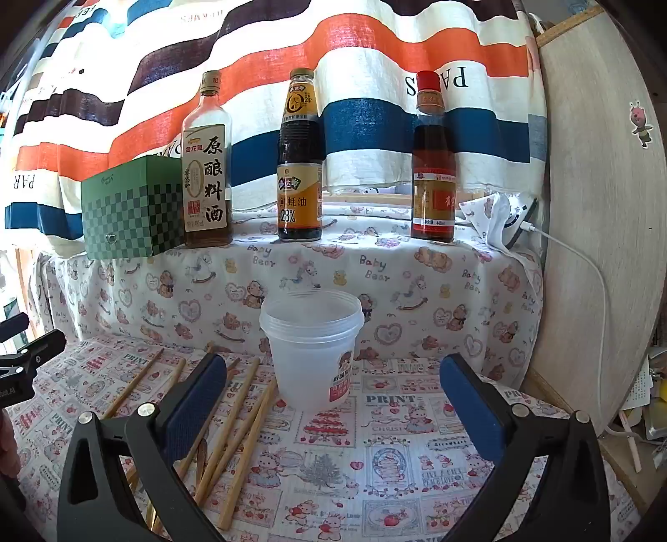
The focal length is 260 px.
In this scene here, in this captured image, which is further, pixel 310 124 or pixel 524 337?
pixel 524 337

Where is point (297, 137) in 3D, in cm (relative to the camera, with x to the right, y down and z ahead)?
(-4.6, -18.0, 28.2)

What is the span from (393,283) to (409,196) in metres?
0.220

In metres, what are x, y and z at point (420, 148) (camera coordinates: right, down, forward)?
(0.117, -0.179, 0.298)

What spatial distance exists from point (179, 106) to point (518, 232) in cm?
58.5

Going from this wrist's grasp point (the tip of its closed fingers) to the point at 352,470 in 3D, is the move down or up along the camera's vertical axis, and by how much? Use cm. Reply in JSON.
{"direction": "down", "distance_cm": 11.5}

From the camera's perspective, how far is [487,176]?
0.901 ft

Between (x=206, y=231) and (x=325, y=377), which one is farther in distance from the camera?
(x=206, y=231)

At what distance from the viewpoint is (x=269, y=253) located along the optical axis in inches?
11.37

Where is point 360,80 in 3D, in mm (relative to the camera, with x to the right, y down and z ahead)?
(31, -232, 229)

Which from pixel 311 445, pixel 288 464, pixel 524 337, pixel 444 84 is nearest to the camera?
pixel 288 464

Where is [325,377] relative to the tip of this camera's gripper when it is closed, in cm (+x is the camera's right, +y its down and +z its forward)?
(-0.9, 5.0, 8.9)

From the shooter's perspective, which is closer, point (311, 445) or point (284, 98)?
point (311, 445)

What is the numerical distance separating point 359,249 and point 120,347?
0.404 m

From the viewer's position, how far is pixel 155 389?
231mm

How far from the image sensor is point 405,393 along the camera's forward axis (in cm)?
25.9

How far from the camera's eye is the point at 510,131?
0.264m

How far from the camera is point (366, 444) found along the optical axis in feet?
0.627

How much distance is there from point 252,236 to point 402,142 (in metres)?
0.255

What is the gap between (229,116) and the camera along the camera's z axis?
271mm

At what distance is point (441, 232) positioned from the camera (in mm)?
314

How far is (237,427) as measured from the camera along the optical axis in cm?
20.2

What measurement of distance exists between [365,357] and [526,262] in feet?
0.826

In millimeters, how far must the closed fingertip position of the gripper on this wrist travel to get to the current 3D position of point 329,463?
120

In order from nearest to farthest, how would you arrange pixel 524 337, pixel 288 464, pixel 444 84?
pixel 288 464
pixel 444 84
pixel 524 337

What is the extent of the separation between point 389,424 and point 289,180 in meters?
0.294

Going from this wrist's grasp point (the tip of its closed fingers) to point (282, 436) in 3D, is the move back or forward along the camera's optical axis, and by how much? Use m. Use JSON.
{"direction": "forward", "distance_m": 0.069}
